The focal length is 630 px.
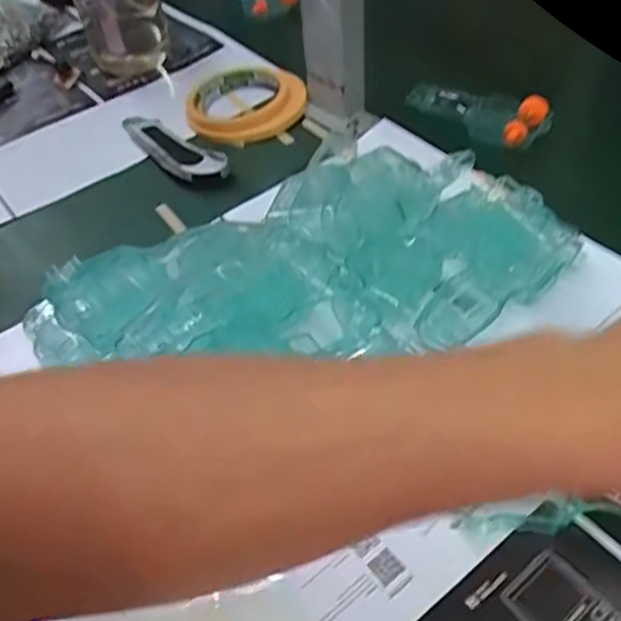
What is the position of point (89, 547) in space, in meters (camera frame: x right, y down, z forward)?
(-0.063, 0.068, 0.181)

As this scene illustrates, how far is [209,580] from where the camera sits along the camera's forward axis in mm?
210

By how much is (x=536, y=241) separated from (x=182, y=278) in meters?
0.211

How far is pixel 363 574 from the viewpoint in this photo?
0.297 meters

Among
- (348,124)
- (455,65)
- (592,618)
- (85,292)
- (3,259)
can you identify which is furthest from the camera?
(455,65)

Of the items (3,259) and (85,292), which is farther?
(3,259)

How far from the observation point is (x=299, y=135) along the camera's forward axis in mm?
565

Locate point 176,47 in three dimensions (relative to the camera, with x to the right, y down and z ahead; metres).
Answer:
(-0.148, -0.289, 0.697)

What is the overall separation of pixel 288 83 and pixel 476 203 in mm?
258

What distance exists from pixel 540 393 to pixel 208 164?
38.8 cm

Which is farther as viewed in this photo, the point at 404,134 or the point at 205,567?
the point at 404,134

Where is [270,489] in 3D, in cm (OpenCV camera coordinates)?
(-1.2, 5.3, 18.7)

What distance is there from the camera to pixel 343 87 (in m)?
0.537

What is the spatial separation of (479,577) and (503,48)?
0.792 m

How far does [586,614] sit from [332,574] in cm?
11.3

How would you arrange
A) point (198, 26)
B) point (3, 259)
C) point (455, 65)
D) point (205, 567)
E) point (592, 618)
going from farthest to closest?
point (455, 65) → point (198, 26) → point (3, 259) → point (592, 618) → point (205, 567)

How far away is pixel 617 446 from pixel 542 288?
0.218m

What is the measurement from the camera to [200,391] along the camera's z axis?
18.8cm

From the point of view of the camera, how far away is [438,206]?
40.3 cm

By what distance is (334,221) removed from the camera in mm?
407

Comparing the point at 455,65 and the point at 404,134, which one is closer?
the point at 404,134

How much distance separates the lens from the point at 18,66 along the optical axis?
0.717 meters

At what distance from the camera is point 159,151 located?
0.546 metres
